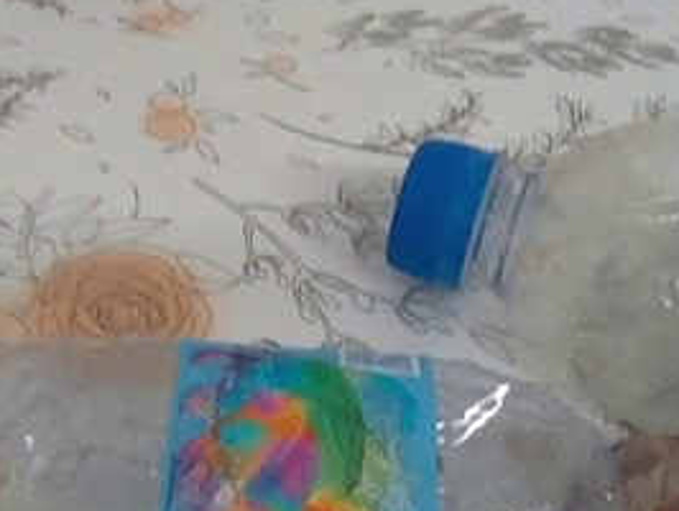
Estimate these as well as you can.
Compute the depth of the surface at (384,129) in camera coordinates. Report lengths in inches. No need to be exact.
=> Somewhere near 11 inches.
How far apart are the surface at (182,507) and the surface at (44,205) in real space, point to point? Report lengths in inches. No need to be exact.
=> About 5 inches, straight-line.
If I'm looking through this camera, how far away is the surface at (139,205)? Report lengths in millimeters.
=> Looks like 239 millimeters.
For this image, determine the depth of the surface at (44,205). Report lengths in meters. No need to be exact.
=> About 0.23 meters from the camera.
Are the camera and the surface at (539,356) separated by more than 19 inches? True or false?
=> false
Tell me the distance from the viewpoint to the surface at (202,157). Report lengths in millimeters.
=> About 255 millimeters from the camera.
